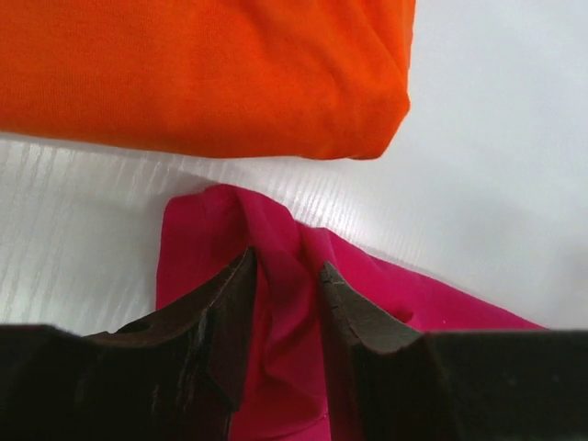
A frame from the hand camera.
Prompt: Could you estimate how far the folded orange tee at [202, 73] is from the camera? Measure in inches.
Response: Somewhere near 4.3 in.

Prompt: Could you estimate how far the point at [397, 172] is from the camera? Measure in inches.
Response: Somewhere near 8.5 in.

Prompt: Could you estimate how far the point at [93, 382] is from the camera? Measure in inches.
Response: Somewhere near 1.8 in.

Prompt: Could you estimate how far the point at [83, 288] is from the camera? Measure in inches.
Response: Somewhere near 6.0 in.

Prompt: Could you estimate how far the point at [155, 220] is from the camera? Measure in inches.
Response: Somewhere near 6.4 in.

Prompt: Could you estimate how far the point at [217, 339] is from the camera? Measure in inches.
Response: Somewhere near 3.9 in.

